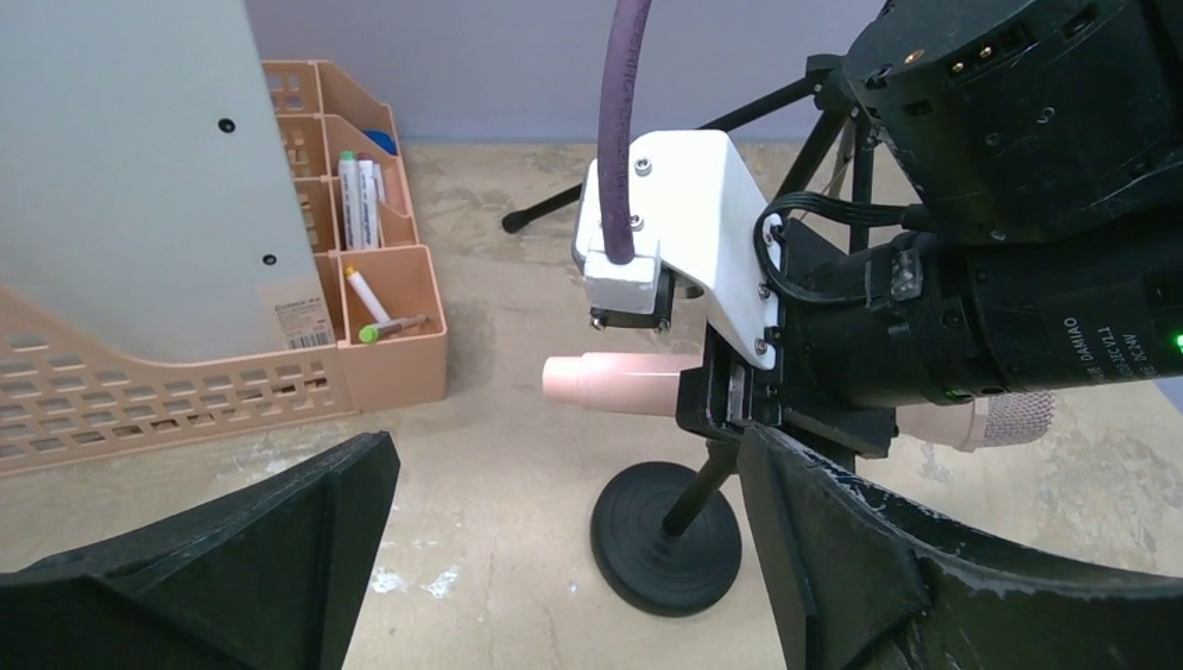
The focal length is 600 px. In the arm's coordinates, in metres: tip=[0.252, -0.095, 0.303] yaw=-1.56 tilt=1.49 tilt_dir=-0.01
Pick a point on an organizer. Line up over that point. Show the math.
Organizer: at (96, 404)
Spot straight below the gripper: (496, 659)
Offset right in the image ≈ -0.254 m
Offset up in the image ≈ 0.116 m
Image right, in the arm's axes = (cos(yaw), sin(yaw)) = (cos(-1.56), sin(-1.56)) = (0.011, -1.000)
Image up, in the arm's axes = (-sin(yaw), cos(yaw)) = (1.000, 0.011)
Move = offset right * image right + offset up * image up = -0.254 * (0.011, -1.000) + 0.116 * (1.000, 0.011) = (0.113, 0.255) m
Goal = tip + move = (0.252, -0.095) + (0.113, 0.255) = (0.365, 0.160) m
Distance to move = sqrt(0.113^2 + 0.255^2) = 0.279 m
Lined up before moving (within 0.02 m)? 0.279 >= 0.02, so no
